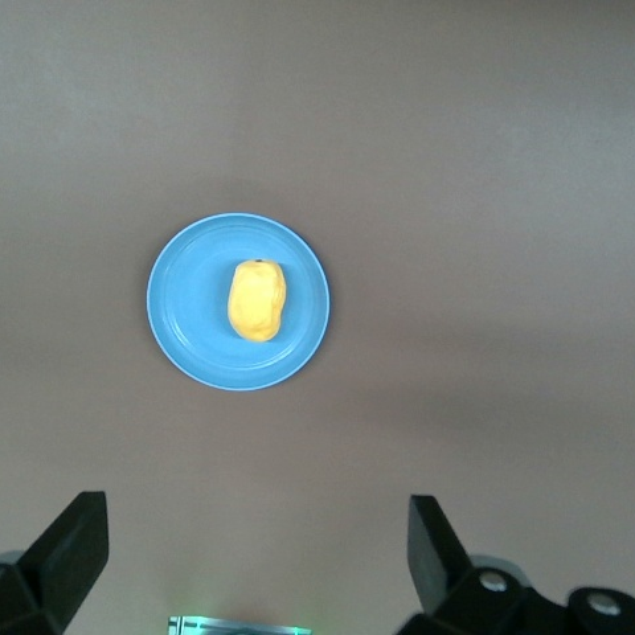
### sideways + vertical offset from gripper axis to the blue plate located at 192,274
Left: 0.102 metres; up: 0.062 metres

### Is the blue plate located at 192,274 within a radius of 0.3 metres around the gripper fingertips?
No

